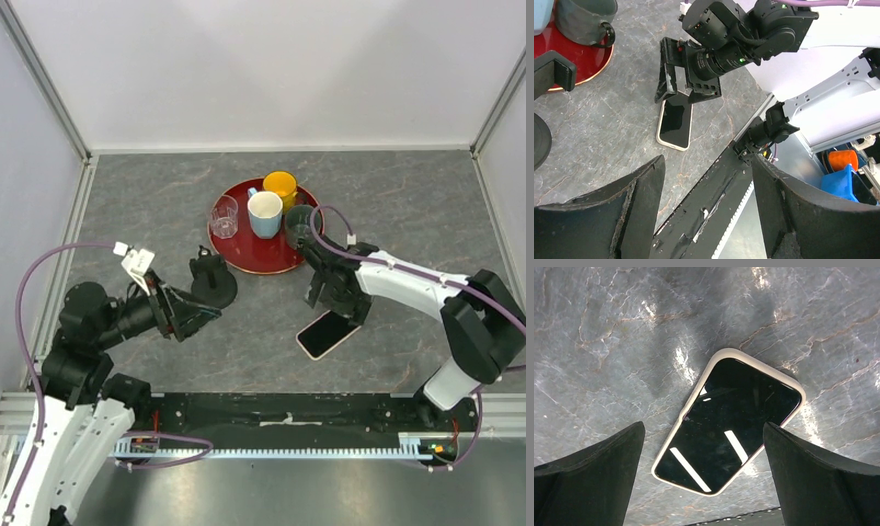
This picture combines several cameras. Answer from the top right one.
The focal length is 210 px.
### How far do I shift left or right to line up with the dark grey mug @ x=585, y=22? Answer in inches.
8.3 in left

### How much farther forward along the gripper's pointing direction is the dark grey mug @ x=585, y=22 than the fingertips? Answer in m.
approximately 0.291 m

